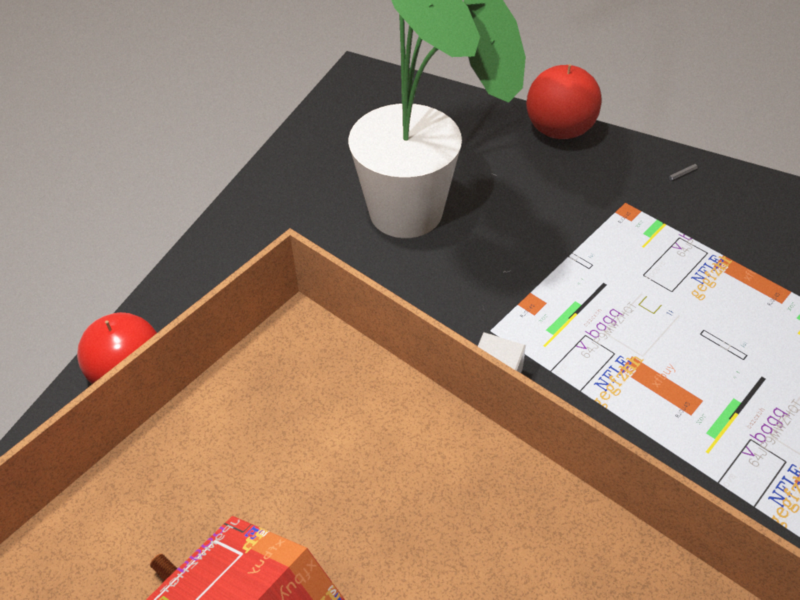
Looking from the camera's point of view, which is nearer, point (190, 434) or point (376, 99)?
point (190, 434)

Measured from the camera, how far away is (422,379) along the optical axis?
2.355ft

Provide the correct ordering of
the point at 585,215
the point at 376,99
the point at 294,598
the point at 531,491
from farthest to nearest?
the point at 376,99
the point at 585,215
the point at 531,491
the point at 294,598

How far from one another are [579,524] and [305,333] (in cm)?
27.5

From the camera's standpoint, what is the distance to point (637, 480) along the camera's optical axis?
60.7cm

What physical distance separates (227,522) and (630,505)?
0.936ft

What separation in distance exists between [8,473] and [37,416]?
108mm

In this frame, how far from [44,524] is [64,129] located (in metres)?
1.649

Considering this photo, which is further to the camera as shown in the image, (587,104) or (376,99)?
(376,99)

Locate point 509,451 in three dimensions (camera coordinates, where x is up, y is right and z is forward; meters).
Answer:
(-0.117, 0.084, 0.673)

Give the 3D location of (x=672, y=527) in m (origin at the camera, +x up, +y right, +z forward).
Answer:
(-0.160, 0.191, 0.615)

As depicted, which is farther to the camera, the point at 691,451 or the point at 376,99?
the point at 376,99

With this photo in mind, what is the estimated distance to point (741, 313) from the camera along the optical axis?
0.761 meters

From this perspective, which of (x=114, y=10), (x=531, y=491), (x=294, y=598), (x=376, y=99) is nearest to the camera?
(x=294, y=598)

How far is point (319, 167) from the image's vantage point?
89.1cm

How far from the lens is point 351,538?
630 mm

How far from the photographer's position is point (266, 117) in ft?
6.916

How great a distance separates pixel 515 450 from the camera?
67.4cm

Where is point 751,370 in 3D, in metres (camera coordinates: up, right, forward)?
(-0.058, 0.290, 0.722)

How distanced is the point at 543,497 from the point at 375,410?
0.147m

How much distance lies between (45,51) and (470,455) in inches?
80.57

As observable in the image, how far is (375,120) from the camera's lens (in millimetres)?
796

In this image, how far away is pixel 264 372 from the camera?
0.725 meters
